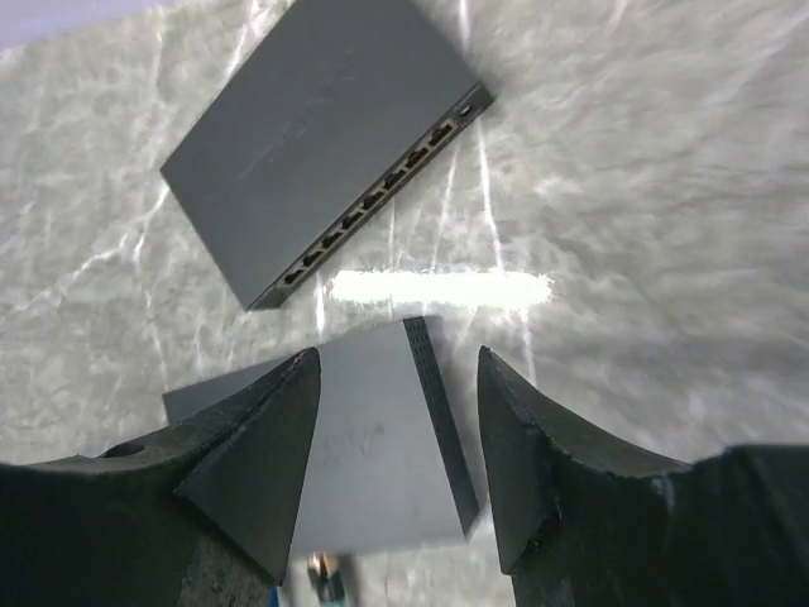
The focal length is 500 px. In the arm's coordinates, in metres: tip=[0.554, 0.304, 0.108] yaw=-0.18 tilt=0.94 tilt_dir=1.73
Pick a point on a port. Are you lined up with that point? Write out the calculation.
Port: at (417, 154)
Where the gripper would land if lowered straight down: (484, 339)
Gap right in the picture ≈ -0.028 m
Gap up in the picture ≈ 0.084 m
Picture right, in the arm's axes = (cos(yaw), sin(yaw)) = (cos(-0.18), sin(-0.18)) = (0.984, -0.179)
Picture up, in the arm's axes = (-sin(yaw), cos(yaw)) = (0.179, 0.984)
Move = gap right × picture right + gap up × picture up = -0.028 × (0.984, -0.179) + 0.084 × (0.179, 0.984) = (-0.013, 0.088) m
New position = tip + move = (0.554, 0.304) + (-0.013, 0.088) = (0.541, 0.392) m
Distance to move = √((-0.013)² + 0.088²) = 0.089 m
Lined up (within 0.02 m)? 0.089 ≥ 0.02, so no
